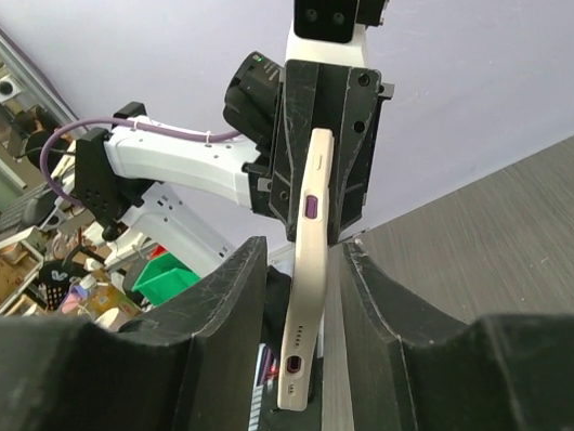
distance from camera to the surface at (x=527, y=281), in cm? Approx. 52.4 centimetres.
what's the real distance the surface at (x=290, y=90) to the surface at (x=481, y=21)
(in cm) Approx. 55.9 centimetres.
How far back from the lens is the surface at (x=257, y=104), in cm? Approx. 36.0 centimetres.
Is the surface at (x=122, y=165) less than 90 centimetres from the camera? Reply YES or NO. YES.
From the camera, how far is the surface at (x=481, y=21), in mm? Approx. 665 millimetres.
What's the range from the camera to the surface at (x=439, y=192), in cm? Approx. 84.4 centimetres.
